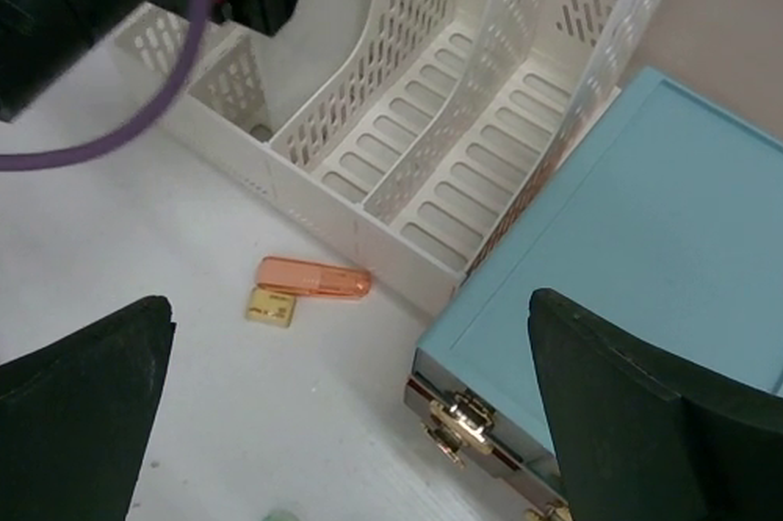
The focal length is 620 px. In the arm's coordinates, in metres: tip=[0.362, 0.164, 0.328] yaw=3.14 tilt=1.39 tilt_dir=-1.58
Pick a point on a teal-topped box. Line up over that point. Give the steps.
Teal-topped box: pixel (697, 222)
Where the gripper would land: (357, 478)
Error right in the picture ≈ 0.185 m
Error up in the picture ≈ 0.107 m
Picture right, in the arm's axes = (cos(yaw), sin(yaw)) = (cos(3.14), sin(3.14)) = (-1.000, 0.002)
Picture up, in the arm's axes = (-sin(yaw), cos(yaw)) = (-0.002, -1.000)
Move = error right * picture right + error up * picture up = 0.185 * (-1.000, 0.002) + 0.107 * (-0.002, -1.000) = (-0.185, -0.107) m
New position = tip + move = (0.362, 0.164) + (-0.185, -0.107) = (0.177, 0.057) m
Distance to move = sqrt((-0.185)^2 + (-0.107)^2) = 0.214 m
Lined up to begin with (within 0.02 m)? 0.214 >= 0.02, so no
